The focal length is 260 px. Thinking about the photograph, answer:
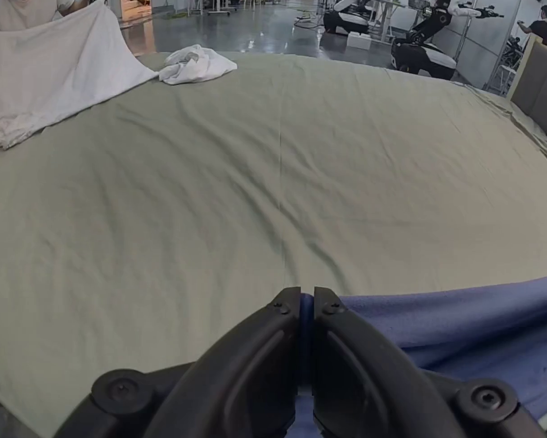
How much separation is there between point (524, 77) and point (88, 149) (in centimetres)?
162.7

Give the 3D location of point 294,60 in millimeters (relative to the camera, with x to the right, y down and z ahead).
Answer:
(61, -568, 793)

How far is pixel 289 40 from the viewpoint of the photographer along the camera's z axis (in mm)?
2701

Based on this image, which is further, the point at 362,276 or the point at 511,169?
the point at 511,169

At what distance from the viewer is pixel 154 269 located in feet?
0.972

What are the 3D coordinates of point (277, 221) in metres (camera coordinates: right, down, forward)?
(0.005, 0.004, 0.344)

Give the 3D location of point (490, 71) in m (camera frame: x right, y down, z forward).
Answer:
(2.300, -1.526, 1.699)

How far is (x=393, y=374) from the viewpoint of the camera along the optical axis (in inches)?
2.19

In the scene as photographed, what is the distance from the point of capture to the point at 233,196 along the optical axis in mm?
371

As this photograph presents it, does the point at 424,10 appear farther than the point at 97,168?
Yes

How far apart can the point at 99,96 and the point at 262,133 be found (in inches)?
21.59

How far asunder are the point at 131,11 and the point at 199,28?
3514 millimetres

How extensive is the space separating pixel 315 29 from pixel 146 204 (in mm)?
4249

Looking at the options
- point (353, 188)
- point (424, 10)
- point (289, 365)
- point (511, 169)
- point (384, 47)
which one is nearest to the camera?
point (289, 365)

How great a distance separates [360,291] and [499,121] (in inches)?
33.72

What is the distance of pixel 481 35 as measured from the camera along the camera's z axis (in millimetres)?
1717

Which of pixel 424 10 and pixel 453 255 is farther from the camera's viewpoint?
pixel 424 10

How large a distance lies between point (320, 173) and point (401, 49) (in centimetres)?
251.3

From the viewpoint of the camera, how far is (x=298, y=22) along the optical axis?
3451 millimetres

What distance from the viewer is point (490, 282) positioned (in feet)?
0.890

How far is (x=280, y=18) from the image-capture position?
3.677 m

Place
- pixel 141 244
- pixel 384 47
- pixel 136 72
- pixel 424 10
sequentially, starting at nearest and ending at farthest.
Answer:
pixel 141 244
pixel 136 72
pixel 424 10
pixel 384 47

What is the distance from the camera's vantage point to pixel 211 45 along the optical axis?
8.597 feet
